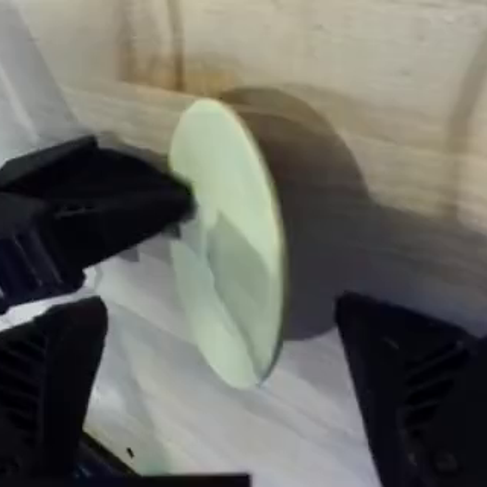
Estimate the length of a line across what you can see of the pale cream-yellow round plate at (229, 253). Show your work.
Actual span ≈ 11.1 cm
Edges: (226, 105), (231, 383)
Span in the image = √((231 − 226)² + (383 − 105)²) = 278 px
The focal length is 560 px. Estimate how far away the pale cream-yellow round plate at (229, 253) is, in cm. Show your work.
Distance = focal length × actual span / span in the image = 560 × 11.1 / 278 = 22.4 cm
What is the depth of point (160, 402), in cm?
35.6
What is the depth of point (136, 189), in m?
0.243
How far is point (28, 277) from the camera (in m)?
0.228
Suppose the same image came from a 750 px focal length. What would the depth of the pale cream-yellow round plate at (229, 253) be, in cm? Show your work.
Distance = focal length × actual span / span in the image = 750 × 11.1 / 278 = 29.9 cm
